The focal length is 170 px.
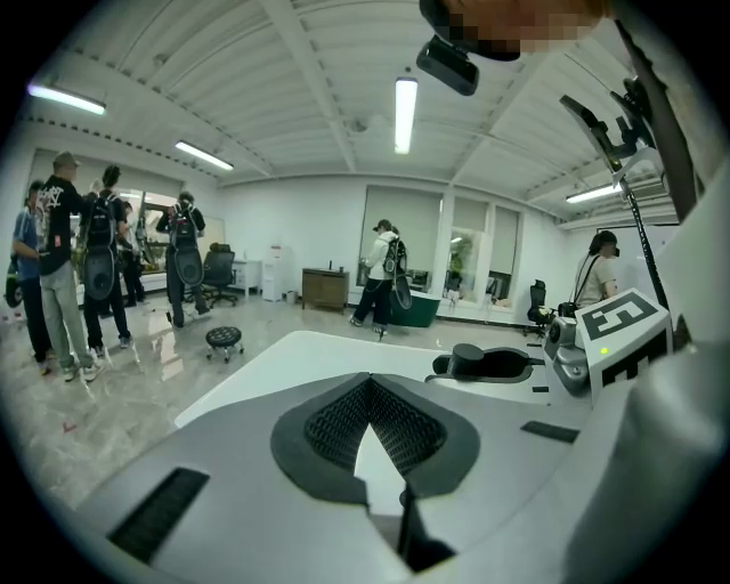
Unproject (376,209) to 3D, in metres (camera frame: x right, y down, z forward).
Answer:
(0.206, -1.669, 3.359)

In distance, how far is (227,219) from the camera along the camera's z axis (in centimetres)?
357.9

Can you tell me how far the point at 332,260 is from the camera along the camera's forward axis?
11.504ft

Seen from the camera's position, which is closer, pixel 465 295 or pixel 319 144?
pixel 319 144

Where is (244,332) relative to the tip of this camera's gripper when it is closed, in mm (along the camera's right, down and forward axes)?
(-1532, 471, 1765)

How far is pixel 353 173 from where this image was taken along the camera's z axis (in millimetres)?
2998

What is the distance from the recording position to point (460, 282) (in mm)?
3391

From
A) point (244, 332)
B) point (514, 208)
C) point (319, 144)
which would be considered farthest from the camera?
point (514, 208)

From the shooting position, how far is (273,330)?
2.09 metres

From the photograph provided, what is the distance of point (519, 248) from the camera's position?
3.06 m

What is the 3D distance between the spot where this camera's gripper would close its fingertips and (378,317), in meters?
2.44

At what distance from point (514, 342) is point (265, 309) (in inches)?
174.52

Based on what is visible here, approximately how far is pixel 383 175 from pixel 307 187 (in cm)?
164.4

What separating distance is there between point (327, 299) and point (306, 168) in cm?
273.8

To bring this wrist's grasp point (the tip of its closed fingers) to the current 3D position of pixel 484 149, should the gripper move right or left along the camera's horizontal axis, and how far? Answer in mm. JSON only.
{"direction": "right", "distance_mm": 1758}

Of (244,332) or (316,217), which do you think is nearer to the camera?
(244,332)

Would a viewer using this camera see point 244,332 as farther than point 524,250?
No

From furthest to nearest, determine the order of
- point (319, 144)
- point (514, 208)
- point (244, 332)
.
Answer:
point (514, 208), point (319, 144), point (244, 332)

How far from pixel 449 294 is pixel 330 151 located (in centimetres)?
359.1

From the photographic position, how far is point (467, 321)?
10.945 ft

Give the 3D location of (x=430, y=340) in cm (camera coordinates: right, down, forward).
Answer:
(93.9, 73.8, 242.3)

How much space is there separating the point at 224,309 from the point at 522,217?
616.7cm

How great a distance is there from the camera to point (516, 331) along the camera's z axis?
3010mm

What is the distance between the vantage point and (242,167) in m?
2.94

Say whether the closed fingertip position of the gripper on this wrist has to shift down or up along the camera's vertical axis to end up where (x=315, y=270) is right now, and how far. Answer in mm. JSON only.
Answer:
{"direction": "up", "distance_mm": 396}

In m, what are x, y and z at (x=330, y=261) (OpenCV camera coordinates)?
(-0.715, -0.563, 3.313)

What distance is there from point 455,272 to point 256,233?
455.5 centimetres
